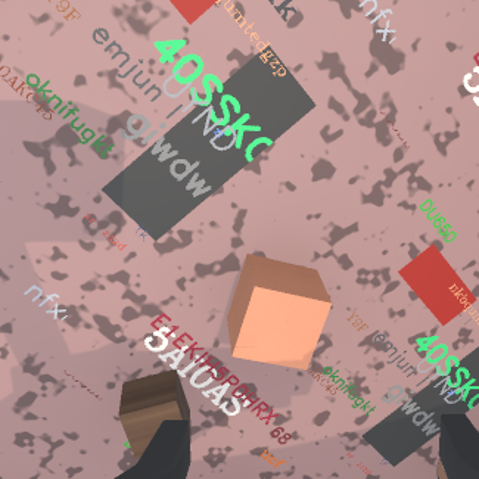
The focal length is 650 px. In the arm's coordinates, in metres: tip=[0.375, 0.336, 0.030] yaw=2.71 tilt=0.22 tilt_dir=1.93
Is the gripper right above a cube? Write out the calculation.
Cube: at (277, 313)
Spot straight below the gripper: (262, 252)
Gap right in the picture ~ 0.002 m
Gap up in the picture ~ -0.011 m
Picture right, in the arm's axes = (cos(yaw), sin(yaw)) = (cos(2.71), sin(2.71)) = (-0.908, 0.418)
Picture up, in the arm's axes = (-sin(yaw), cos(yaw)) = (-0.418, -0.908)
Move = gap right * picture right + gap up * picture up = 0.002 * (-0.908, 0.418) + (-0.011) * (-0.418, -0.908) = (0.003, 0.011) m
New position = tip + move = (0.375, 0.336) + (0.003, 0.011) = (0.378, 0.347) m
Distance to move = sqrt(0.003**2 + 0.011**2) = 0.011 m
Lined up (within 0.02 m)? 0.011 < 0.02, so yes
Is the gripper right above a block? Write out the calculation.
Block: at (151, 407)
Spot straight below the gripper: (262, 252)
Gap right in the picture ~ -0.046 m
Gap up in the picture ~ -0.051 m
Picture right, in the arm's axes = (cos(yaw), sin(yaw)) = (cos(2.71), sin(2.71)) = (-0.908, 0.418)
Picture up, in the arm's axes = (-sin(yaw), cos(yaw)) = (-0.418, -0.908)
Move = gap right * picture right + gap up * picture up = -0.046 * (-0.908, 0.418) + (-0.051) * (-0.418, -0.908) = (0.063, 0.027) m
New position = tip + move = (0.375, 0.336) + (0.063, 0.027) = (0.438, 0.363) m
Distance to move = sqrt(0.063**2 + 0.027**2) = 0.069 m
Lined up (within 0.02 m)? 0.069 >= 0.02, so no
